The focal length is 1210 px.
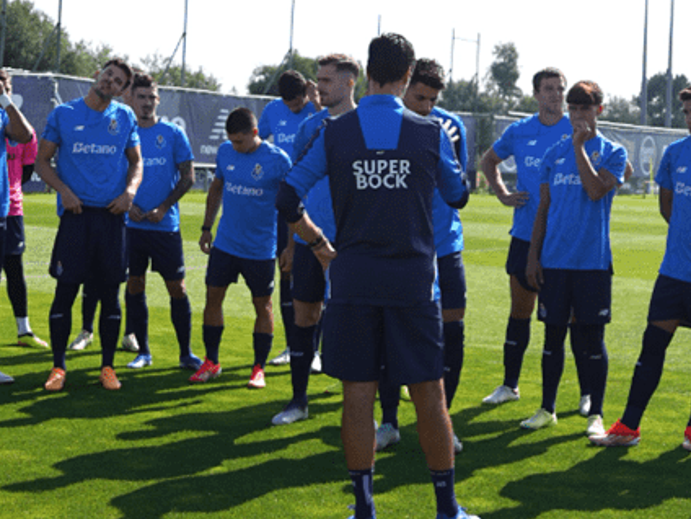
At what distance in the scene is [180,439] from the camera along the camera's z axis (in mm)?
7010

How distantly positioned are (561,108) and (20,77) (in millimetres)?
24499

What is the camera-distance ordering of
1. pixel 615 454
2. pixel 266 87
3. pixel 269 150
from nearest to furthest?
pixel 615 454
pixel 269 150
pixel 266 87

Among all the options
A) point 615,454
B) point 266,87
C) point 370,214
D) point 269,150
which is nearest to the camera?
point 370,214

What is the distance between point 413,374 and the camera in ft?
16.7

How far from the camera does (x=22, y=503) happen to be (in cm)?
551

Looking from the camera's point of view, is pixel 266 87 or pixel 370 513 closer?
pixel 370 513

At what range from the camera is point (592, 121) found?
757 cm

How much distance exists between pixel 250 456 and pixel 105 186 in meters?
2.44

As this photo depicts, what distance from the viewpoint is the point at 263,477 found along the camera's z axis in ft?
20.7

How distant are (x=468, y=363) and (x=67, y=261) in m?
3.78

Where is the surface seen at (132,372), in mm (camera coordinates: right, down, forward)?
(-1609, 853, 9059)

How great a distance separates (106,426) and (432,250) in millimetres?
2922

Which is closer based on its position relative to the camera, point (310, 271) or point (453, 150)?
point (453, 150)

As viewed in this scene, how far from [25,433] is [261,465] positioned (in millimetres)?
1460

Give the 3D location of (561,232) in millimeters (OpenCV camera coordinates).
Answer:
(1355, -178, 7965)

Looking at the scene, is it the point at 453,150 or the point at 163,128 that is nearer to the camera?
the point at 453,150

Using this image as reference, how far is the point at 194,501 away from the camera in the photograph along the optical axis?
5.75 m

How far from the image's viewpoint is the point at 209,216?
8712 mm

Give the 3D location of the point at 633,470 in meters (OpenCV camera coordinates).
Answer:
(1.56, 1.15, 6.96)

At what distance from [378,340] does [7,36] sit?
74800mm

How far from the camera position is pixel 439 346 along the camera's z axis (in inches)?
205

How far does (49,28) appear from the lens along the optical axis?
7709cm
